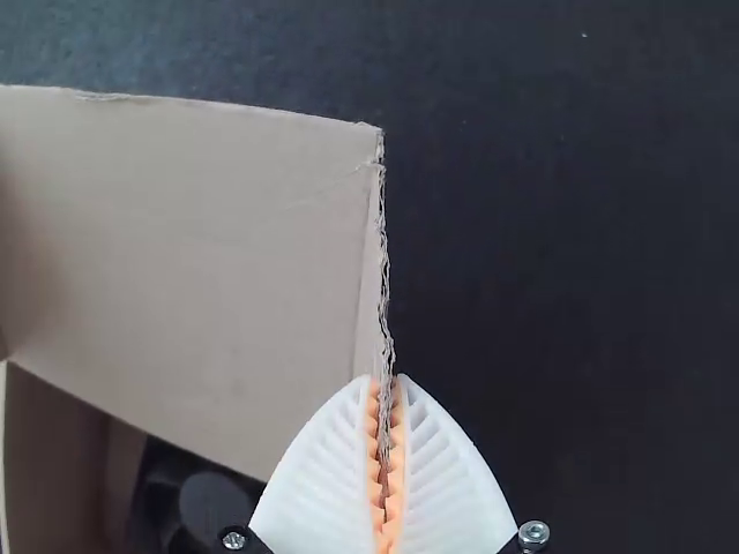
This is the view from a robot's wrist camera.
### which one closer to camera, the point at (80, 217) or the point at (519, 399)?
the point at (80, 217)

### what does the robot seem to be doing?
it seems to be gripping a box flap to open or close it.

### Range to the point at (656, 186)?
26.2cm

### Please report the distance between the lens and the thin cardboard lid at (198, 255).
19.7cm

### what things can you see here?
a cardboard box with a flap, gripper fingers, a black fan-like object, a dark surface

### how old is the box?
can't tell from the photo

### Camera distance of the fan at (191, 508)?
27.6cm

